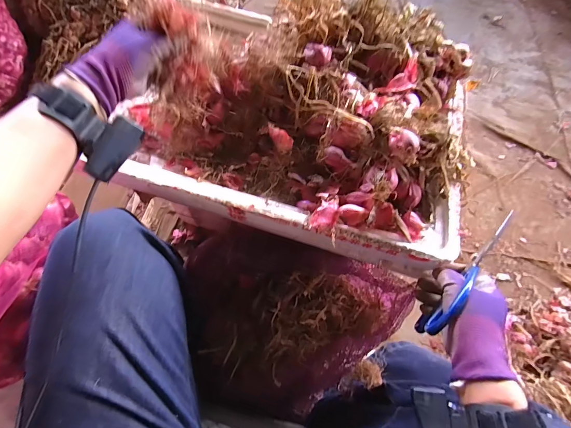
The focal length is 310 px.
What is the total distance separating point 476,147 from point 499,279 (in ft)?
1.289

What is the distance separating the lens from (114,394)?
1.061 feet

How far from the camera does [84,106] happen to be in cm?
27.9

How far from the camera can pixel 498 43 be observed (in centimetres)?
113.6

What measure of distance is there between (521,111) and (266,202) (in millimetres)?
1023

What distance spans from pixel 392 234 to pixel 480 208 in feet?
1.971

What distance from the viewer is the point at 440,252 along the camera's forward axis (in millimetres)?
408

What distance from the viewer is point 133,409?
1.095 feet

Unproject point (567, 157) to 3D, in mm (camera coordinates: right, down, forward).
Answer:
(811, -167, 946)

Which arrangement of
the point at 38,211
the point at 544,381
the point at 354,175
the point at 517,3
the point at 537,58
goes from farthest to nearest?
1. the point at 517,3
2. the point at 537,58
3. the point at 544,381
4. the point at 354,175
5. the point at 38,211

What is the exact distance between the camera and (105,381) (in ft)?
1.046

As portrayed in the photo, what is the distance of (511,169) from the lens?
3.036ft

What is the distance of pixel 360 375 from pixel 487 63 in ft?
3.739

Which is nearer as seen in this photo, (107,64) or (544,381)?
(107,64)

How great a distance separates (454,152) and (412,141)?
0.098 m

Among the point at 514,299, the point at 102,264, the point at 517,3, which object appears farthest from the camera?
the point at 517,3

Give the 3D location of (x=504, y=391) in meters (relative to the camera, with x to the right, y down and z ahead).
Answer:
(0.196, 0.159, 0.301)

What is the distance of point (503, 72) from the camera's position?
105.9cm

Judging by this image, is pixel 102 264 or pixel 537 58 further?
pixel 537 58

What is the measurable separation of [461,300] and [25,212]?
0.442 meters

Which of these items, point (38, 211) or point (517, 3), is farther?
point (517, 3)

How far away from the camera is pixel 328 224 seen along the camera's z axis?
1.314 feet

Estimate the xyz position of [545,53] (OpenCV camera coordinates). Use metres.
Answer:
(0.906, -0.570, 1.124)
